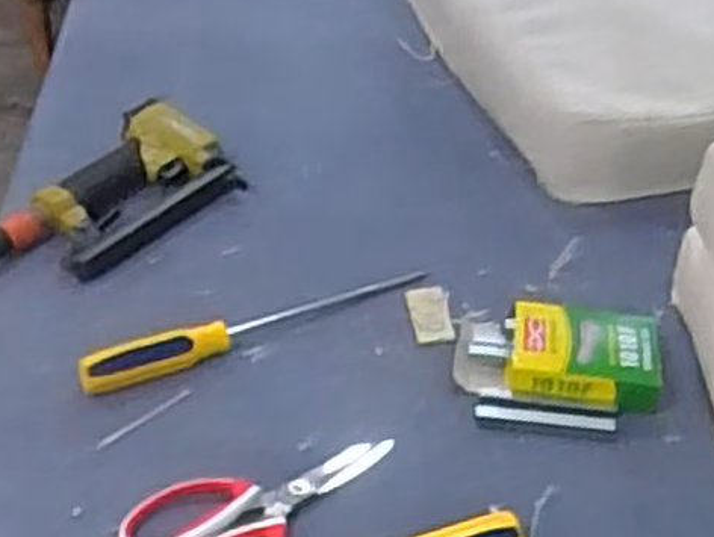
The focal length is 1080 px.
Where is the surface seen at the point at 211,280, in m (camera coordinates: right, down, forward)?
(-0.124, 0.010, 0.923)

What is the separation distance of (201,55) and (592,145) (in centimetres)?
48.5

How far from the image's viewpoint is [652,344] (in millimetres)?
824

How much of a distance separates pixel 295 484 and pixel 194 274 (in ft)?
0.817

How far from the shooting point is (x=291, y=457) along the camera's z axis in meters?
0.773

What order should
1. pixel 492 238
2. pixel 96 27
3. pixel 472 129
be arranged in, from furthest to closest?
pixel 96 27 > pixel 472 129 > pixel 492 238

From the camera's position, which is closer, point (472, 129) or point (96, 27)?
point (472, 129)

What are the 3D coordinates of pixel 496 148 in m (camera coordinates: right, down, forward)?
(0.144, -0.123, 1.100)

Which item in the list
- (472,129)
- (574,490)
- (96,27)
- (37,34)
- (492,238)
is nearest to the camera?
(574,490)

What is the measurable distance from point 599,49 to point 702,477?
1.568ft

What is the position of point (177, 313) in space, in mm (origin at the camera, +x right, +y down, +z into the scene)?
(-145, 37, 876)

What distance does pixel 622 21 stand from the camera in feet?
3.744

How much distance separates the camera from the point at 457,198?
3.343ft

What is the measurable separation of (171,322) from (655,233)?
0.449 meters

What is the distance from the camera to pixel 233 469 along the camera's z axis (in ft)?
2.499

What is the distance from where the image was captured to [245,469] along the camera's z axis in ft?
2.500

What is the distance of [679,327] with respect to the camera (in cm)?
91.7

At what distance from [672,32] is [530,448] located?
0.543 meters

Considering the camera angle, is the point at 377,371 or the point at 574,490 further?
the point at 377,371

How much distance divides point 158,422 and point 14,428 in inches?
4.22

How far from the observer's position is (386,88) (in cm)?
118.7

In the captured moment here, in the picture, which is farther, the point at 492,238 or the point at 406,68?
the point at 406,68

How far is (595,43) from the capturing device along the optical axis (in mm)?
1099
